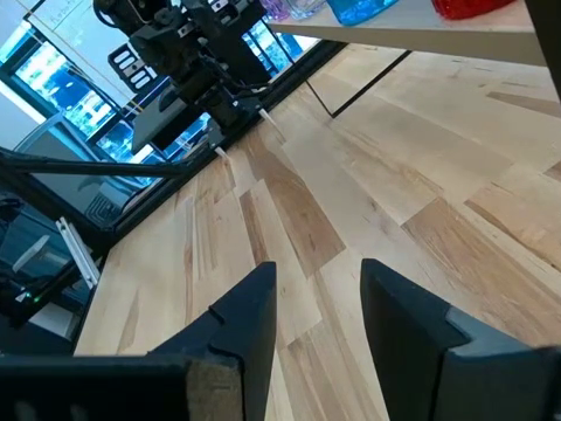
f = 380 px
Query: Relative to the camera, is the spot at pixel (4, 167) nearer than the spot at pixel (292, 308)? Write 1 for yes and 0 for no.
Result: 0
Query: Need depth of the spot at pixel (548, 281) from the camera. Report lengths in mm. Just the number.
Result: 200
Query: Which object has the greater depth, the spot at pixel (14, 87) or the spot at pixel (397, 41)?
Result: spot at pixel (14, 87)
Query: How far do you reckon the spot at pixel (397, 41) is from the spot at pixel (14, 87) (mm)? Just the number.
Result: 3996
